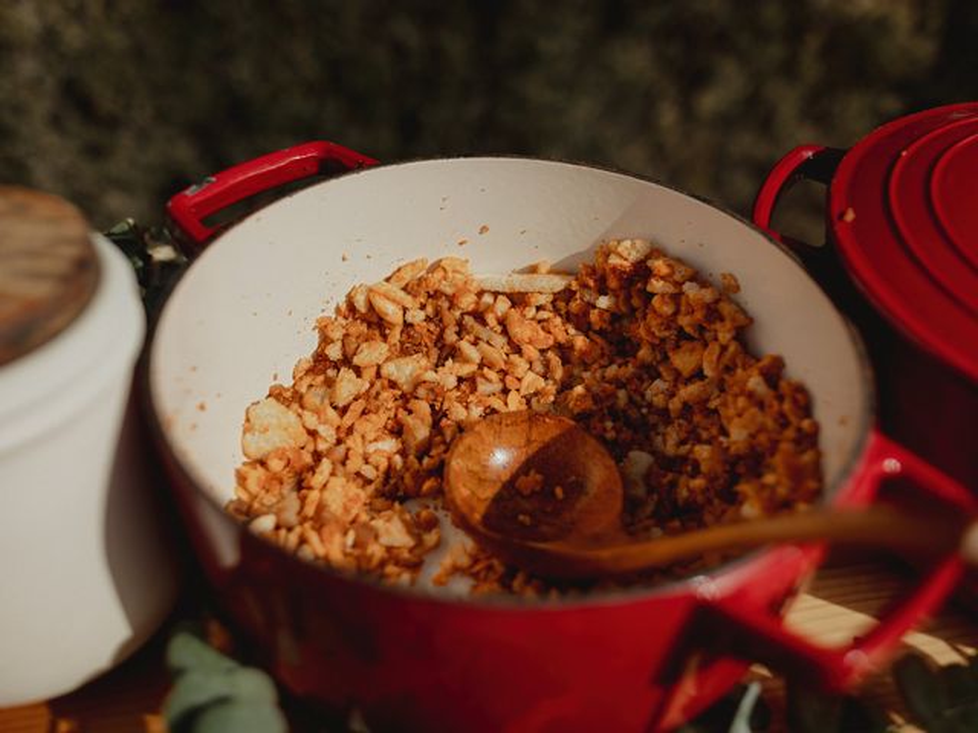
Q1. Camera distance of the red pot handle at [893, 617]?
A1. about 0.443m

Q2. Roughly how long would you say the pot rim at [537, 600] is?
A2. about 0.210m

